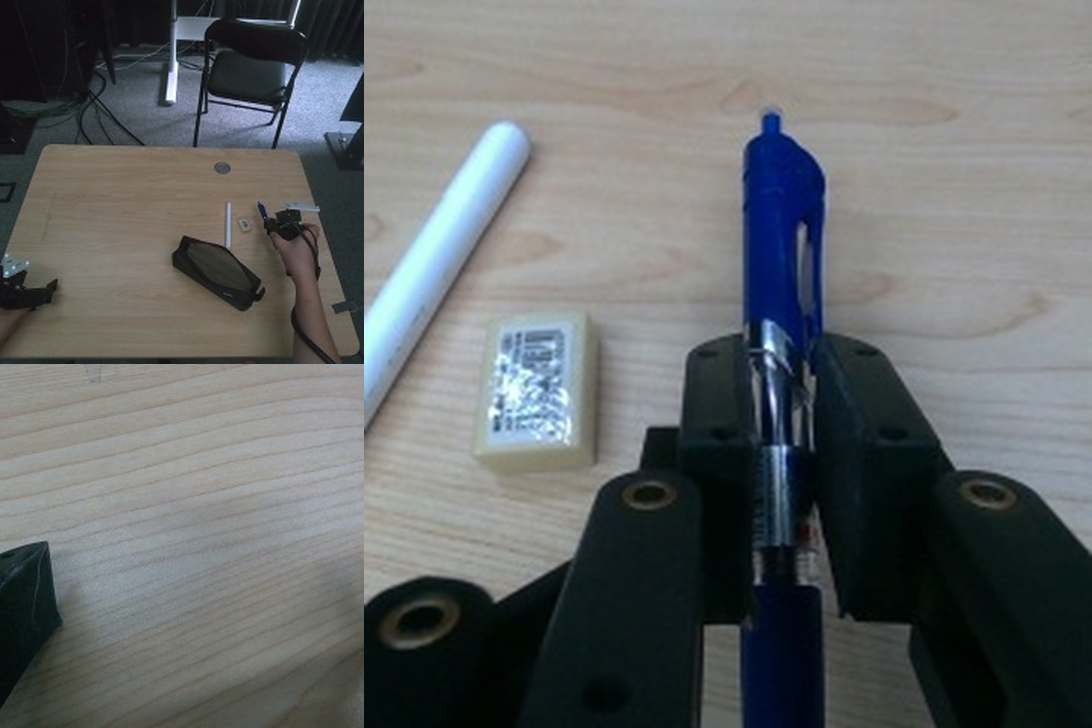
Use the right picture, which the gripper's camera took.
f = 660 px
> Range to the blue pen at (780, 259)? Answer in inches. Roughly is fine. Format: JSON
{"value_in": 4}
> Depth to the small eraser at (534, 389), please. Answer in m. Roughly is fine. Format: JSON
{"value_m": 0.13}
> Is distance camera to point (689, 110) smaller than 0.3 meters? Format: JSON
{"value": true}
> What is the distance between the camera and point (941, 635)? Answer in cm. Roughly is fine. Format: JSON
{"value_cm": 7}
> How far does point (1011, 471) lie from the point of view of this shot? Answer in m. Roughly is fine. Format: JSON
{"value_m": 0.13}
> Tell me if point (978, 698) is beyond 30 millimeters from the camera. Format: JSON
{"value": true}
